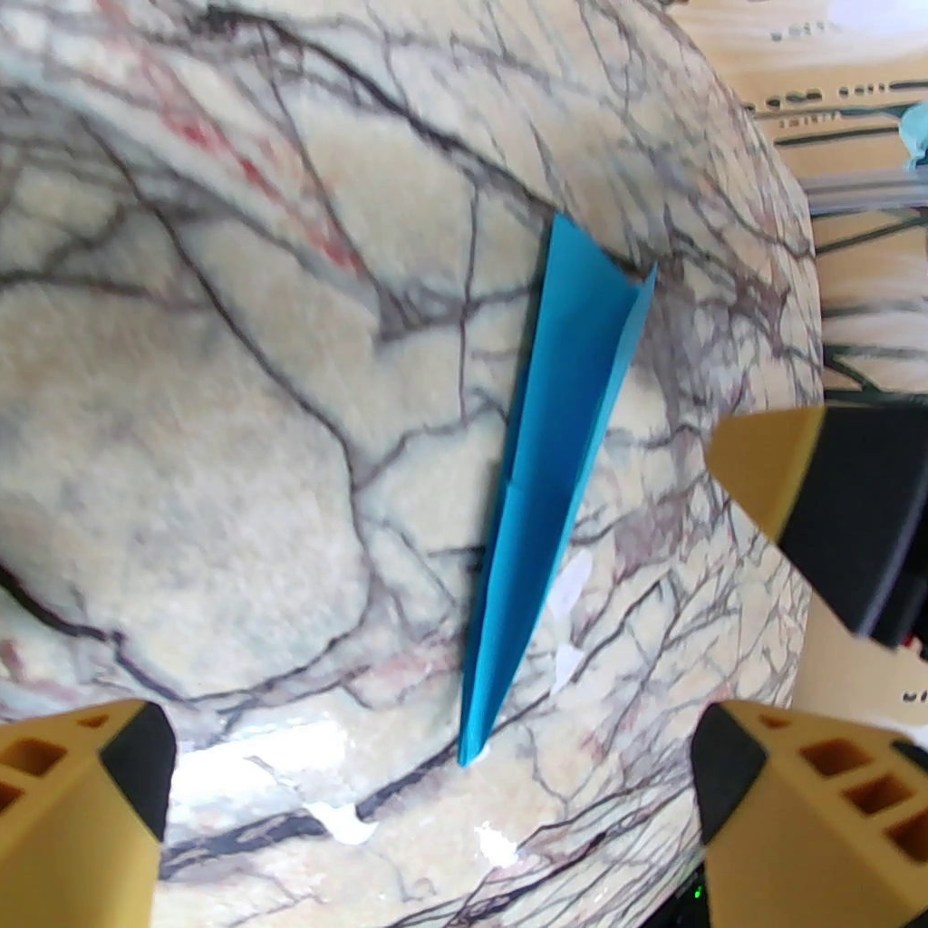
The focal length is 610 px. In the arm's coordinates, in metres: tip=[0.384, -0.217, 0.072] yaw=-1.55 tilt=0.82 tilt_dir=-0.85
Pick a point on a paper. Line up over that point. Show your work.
Paper: pixel (591, 314)
Spot straight below the gripper: (239, 637)
Gap right in the image ≈ 0.137 m
Gap up in the image ≈ 0.100 m
Image right, in the arm's axes = (cos(yaw), sin(yaw)) = (cos(-1.55), sin(-1.55)) = (0.021, -1.000)
Image up, in the arm's axes = (-sin(yaw), cos(yaw)) = (1.000, 0.021)
Move = gap right × image right + gap up × image up = 0.137 × (0.021, -1.000) + 0.100 × (1.000, 0.021) = (0.103, -0.135) m
New position = tip + move = (0.384, -0.217) + (0.103, -0.135) = (0.487, -0.352) m
Distance to move = √(0.103² + (-0.135)²) = 0.170 m
Lined up to begin with (within 0.02 m)? 0.170 ≥ 0.02, so no
